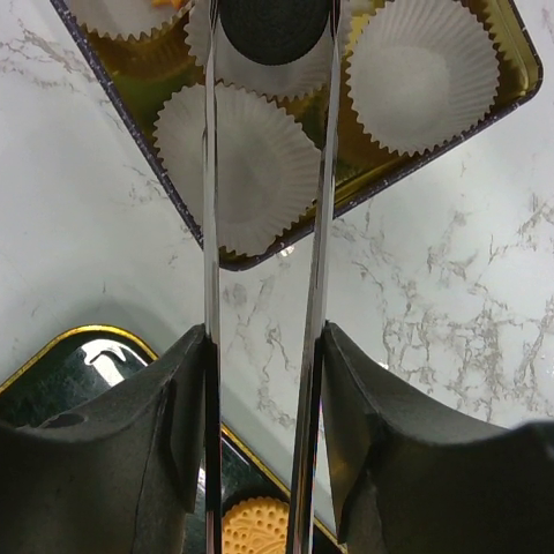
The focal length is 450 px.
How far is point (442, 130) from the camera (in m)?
0.210
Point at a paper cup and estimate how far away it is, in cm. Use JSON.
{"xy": [274, 79], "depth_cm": 20.0}
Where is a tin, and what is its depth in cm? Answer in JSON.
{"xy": [522, 92], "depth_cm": 20.3}
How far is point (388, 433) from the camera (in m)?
0.065
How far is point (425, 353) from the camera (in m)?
0.262
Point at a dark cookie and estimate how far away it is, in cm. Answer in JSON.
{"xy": [274, 29], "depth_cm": 18.3}
